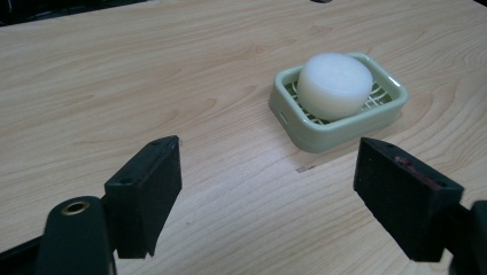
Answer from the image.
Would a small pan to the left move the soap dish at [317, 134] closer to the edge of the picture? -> yes
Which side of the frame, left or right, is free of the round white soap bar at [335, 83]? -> left
